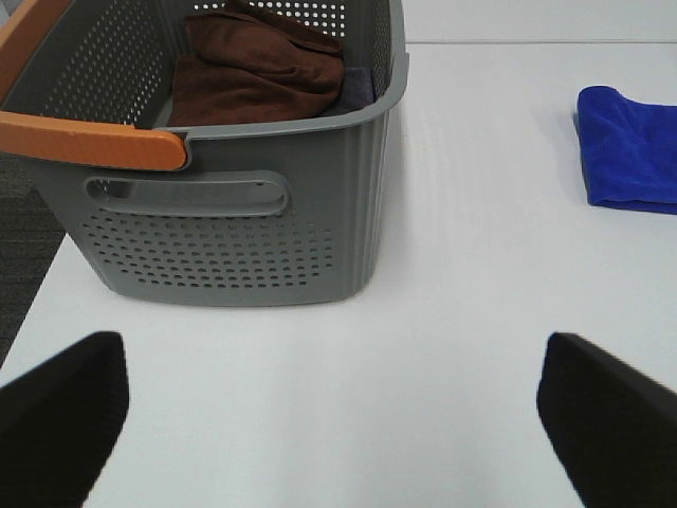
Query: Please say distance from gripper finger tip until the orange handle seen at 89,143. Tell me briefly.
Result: 21.2 centimetres away.
